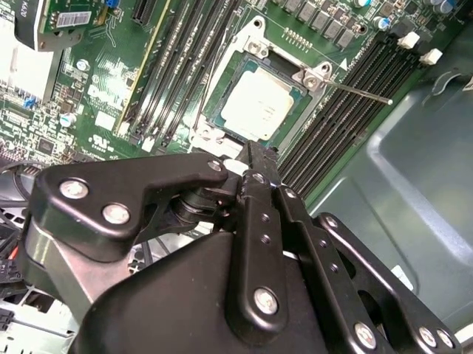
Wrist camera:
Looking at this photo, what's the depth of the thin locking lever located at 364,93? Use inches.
6.3 inches.
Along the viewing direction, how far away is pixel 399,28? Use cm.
17.5 centimeters.
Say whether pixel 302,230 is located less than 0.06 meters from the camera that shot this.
No.
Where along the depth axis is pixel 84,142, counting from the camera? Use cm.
23.4 centimeters.
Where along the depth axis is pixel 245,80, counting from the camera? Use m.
0.202 meters.
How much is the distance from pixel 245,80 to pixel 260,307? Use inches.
6.6 inches.
